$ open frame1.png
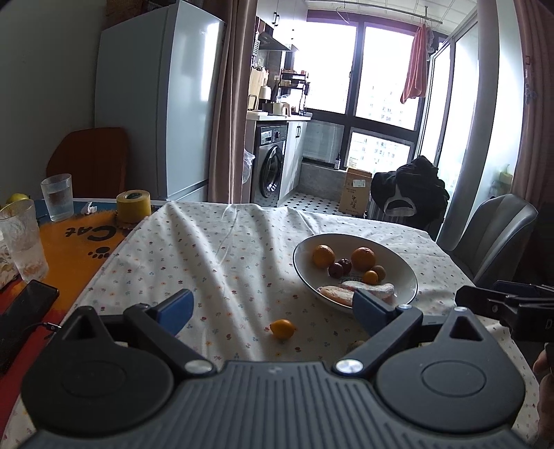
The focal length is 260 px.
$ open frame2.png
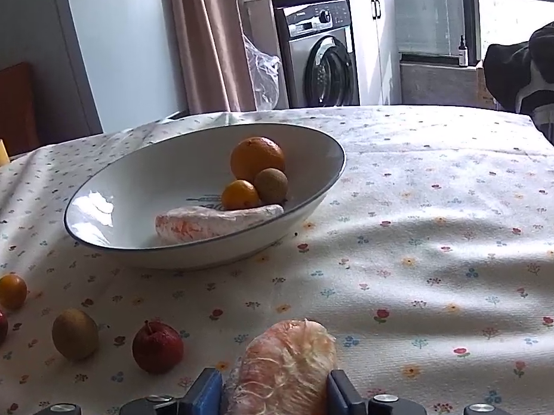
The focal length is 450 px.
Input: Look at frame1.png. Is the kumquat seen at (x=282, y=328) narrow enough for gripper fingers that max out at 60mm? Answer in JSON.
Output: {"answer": true}
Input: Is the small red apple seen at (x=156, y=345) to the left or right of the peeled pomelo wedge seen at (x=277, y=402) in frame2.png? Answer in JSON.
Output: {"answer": "left"}
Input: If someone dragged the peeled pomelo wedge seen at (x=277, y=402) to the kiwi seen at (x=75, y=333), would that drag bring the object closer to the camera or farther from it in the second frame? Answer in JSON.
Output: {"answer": "farther"}
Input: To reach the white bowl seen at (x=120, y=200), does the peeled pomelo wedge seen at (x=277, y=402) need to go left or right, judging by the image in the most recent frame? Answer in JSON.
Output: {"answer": "left"}
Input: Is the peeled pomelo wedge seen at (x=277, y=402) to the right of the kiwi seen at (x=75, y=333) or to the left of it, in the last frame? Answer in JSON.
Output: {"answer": "right"}
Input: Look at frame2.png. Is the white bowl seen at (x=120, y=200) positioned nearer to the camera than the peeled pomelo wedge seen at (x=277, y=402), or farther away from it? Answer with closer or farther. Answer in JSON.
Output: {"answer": "farther"}
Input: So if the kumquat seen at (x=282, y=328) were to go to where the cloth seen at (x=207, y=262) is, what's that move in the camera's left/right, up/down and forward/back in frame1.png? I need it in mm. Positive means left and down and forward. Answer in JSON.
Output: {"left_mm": 116, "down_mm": -67, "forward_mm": 103}
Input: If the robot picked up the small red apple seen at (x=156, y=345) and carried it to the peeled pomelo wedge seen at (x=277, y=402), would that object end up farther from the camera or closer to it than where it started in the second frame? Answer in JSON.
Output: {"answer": "closer"}
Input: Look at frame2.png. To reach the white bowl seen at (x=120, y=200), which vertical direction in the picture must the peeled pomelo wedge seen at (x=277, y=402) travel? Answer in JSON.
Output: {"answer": "up"}
